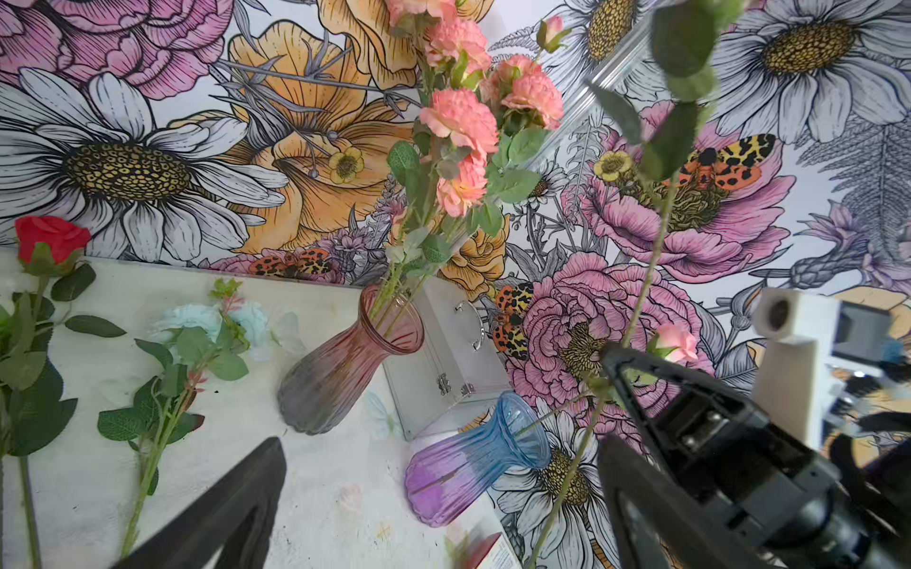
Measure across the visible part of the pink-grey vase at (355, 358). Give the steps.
Actual size: about 20.7 cm
Edges: (293, 427), (395, 315)
Apparent size = sqrt((395 - 293)^2 + (427 - 315)^2) = 151 px
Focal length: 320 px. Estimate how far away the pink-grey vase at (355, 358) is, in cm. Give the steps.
Distance = focal length * actual size / apparent size = 320 * 20.7 / 151 = 43.9 cm
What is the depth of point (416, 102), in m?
0.497
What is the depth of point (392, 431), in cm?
56.8
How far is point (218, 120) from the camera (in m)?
0.379
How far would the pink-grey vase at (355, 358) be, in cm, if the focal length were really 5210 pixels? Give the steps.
Distance = focal length * actual size / apparent size = 5210 * 20.7 / 151 = 714.2 cm
